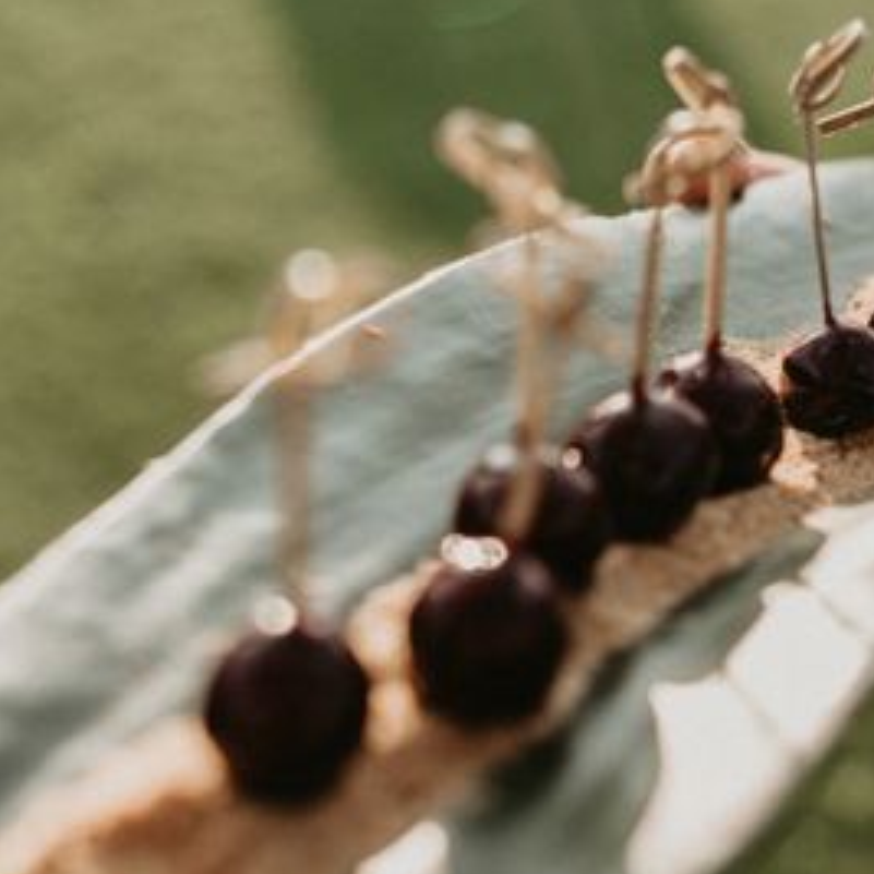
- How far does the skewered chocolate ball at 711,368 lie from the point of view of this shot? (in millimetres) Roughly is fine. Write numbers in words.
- Five hundred fifty-seven millimetres.
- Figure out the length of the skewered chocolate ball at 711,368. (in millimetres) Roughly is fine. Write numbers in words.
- Ninety millimetres.
